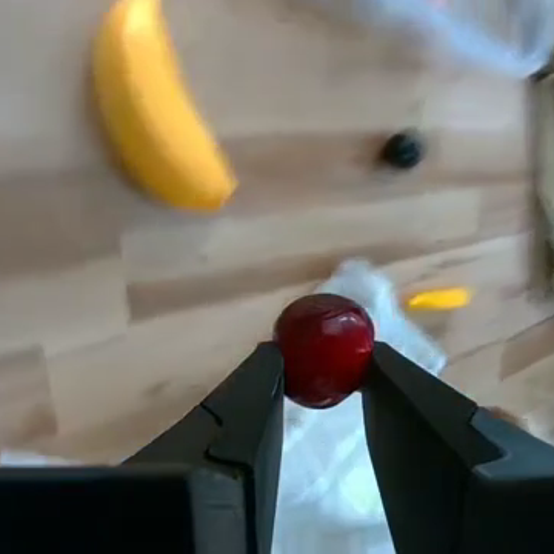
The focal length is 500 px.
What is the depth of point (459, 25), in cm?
32.2
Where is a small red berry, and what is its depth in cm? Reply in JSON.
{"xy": [325, 342], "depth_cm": 9.6}
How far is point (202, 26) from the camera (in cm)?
23.5
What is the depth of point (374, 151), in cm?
31.2
